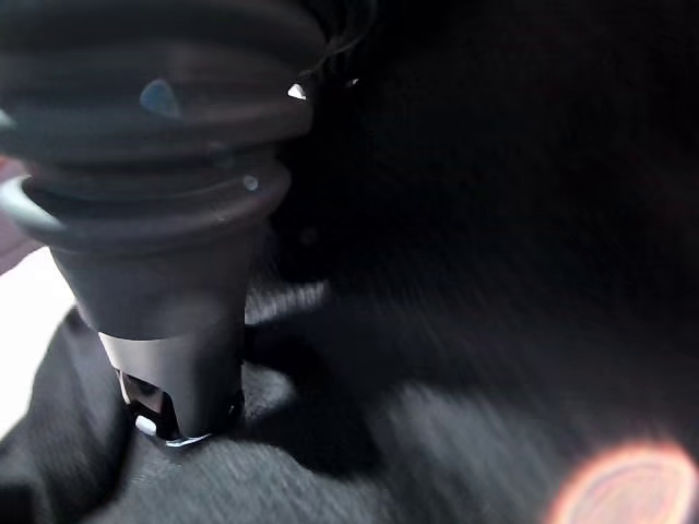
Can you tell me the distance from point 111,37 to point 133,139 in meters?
0.013

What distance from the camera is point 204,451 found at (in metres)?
0.081

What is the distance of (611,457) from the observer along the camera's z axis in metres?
0.070

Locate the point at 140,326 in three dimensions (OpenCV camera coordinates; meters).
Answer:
(-0.034, 0.008, 0.061)

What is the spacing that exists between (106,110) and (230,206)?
0.074ft

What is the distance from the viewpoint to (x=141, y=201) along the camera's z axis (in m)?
0.058

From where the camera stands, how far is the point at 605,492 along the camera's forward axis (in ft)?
0.229

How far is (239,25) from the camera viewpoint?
0.051m

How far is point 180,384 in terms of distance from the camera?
0.228ft

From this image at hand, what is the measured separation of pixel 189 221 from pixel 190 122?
0.016 meters

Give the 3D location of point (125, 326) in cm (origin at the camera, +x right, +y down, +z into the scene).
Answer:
(-3.7, 0.8, 6.1)

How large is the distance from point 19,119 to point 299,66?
0.047m

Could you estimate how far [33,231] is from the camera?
0.192 ft

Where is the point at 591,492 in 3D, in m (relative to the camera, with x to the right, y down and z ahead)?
(0.052, 0.044, 0.070)

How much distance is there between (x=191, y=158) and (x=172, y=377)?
4.2 centimetres

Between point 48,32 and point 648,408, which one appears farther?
point 648,408

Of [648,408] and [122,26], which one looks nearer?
[122,26]

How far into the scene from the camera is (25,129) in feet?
0.173

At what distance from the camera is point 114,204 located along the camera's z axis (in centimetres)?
5.8
